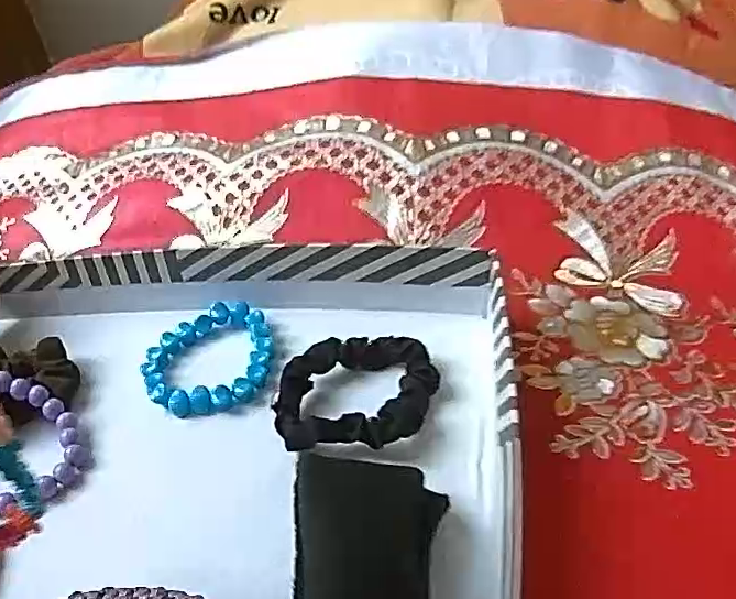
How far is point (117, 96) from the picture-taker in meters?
0.452

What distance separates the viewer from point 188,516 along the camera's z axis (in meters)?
0.233

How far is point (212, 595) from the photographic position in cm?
20.7

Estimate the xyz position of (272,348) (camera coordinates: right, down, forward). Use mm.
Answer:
(-42, 21, 294)

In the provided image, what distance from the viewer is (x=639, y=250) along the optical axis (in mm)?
348

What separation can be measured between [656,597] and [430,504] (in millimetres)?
88

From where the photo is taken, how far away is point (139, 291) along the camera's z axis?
0.323 meters

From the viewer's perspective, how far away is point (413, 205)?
36.9cm

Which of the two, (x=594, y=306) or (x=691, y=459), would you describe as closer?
(x=691, y=459)

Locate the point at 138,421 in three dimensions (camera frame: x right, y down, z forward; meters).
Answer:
(-0.097, 0.050, 0.272)

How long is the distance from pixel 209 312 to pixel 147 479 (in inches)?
3.97

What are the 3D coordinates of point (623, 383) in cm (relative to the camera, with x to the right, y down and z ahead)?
(11.1, 3.0, 28.0)

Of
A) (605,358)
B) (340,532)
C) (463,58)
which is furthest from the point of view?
(463,58)

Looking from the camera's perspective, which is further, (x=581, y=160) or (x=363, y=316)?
(x=581, y=160)

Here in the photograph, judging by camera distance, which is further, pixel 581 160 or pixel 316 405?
pixel 581 160

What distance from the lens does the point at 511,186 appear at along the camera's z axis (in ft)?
1.214

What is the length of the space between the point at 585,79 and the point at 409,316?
0.209m

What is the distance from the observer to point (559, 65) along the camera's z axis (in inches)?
15.78

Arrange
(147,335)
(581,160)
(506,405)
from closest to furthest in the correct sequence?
(506,405) < (147,335) < (581,160)

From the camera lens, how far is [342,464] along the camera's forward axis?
0.214 meters

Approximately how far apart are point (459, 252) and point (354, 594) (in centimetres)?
16.3

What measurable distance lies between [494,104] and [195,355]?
0.234m

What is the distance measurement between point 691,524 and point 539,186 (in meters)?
0.203
